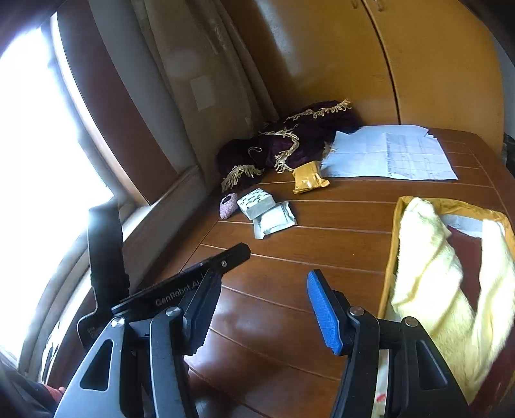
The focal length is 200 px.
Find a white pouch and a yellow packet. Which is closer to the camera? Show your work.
White pouch: pixel (279, 218), depth ≈ 32.1 cm
Yellow packet: pixel (308, 179), depth ≈ 35.4 cm
Comparison: 32.1 < 35.4
Answer: white pouch
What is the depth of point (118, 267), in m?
0.118
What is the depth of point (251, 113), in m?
0.530
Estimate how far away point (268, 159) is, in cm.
47.3
